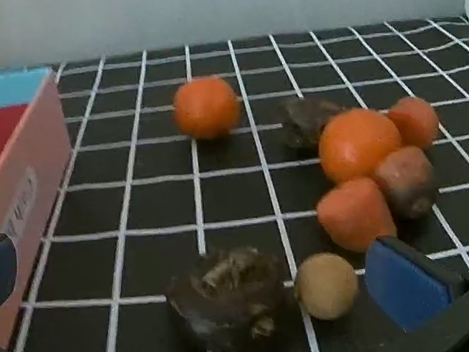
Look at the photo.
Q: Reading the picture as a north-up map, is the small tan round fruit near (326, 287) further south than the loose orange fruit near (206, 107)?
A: yes
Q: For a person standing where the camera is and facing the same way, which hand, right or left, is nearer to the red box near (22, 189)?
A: left
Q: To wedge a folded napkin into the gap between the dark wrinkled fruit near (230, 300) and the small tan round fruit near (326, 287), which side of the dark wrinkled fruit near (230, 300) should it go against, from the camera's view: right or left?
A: right
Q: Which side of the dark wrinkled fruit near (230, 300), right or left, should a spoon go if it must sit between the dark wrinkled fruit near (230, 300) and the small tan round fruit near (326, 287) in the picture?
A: right
